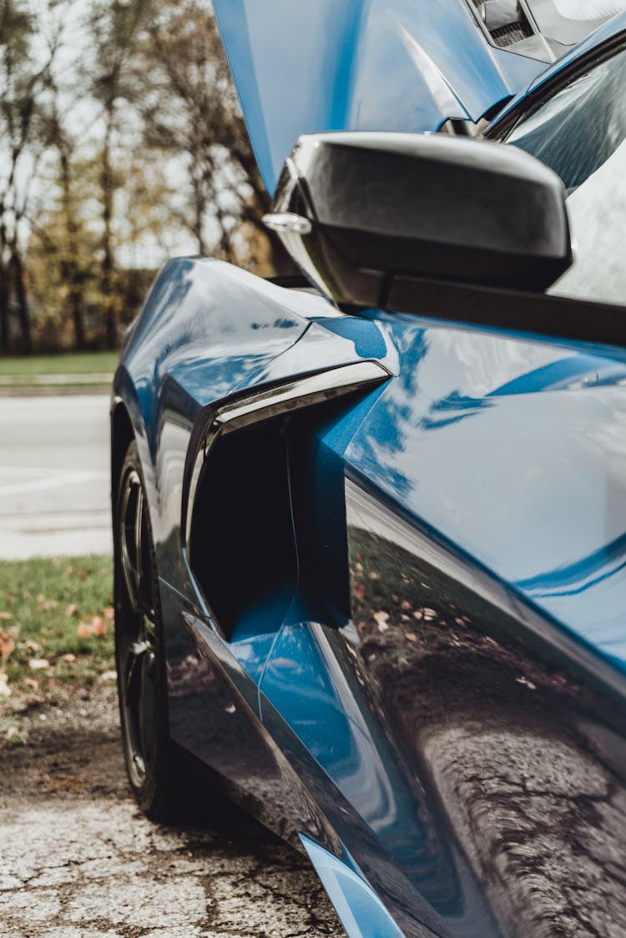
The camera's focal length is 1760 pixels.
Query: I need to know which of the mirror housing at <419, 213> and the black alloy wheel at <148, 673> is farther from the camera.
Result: the black alloy wheel
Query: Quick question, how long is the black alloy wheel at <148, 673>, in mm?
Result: 546 millimeters
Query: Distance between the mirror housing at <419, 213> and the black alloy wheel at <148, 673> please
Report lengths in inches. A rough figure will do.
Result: 44 inches
